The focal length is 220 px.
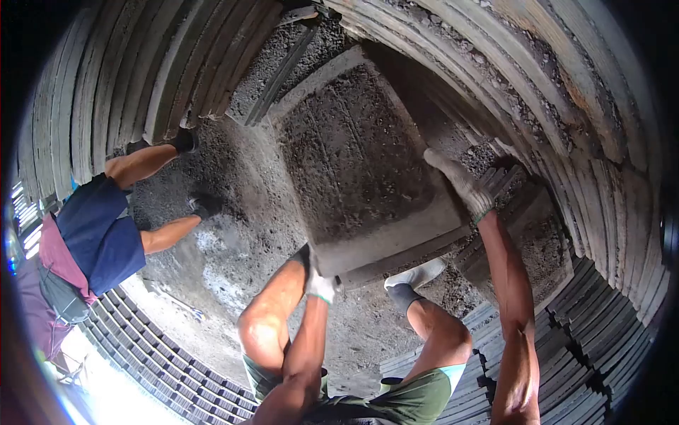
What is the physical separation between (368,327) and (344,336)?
174 mm

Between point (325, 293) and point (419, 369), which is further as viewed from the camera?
point (325, 293)

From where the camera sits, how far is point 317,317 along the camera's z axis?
0.42m

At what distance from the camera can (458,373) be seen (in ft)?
0.96

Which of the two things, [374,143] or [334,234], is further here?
[334,234]

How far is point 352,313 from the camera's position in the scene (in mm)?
959

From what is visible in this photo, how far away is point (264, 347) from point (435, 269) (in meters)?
0.57

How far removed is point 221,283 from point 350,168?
1.26 metres

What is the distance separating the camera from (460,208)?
34.1cm

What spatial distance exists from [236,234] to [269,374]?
2.761 ft

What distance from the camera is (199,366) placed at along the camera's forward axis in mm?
2115

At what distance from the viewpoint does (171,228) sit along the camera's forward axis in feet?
2.27

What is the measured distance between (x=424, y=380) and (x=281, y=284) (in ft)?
1.18

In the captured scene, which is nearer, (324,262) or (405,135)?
(405,135)

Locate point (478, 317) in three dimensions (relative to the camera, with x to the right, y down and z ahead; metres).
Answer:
(0.580, 0.438, 0.734)

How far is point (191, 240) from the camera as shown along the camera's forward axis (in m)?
1.10

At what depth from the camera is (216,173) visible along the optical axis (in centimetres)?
90.1

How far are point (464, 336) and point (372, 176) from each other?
35.4 cm

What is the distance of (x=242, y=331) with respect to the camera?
32.0 cm

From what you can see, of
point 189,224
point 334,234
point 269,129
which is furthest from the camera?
point 189,224

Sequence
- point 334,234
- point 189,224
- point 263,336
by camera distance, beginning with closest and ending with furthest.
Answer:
point 263,336 → point 334,234 → point 189,224

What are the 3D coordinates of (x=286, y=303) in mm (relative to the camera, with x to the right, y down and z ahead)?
(-122, 185, 424)

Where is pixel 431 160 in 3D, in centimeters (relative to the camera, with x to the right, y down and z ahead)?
(14.5, -9.1, 33.1)
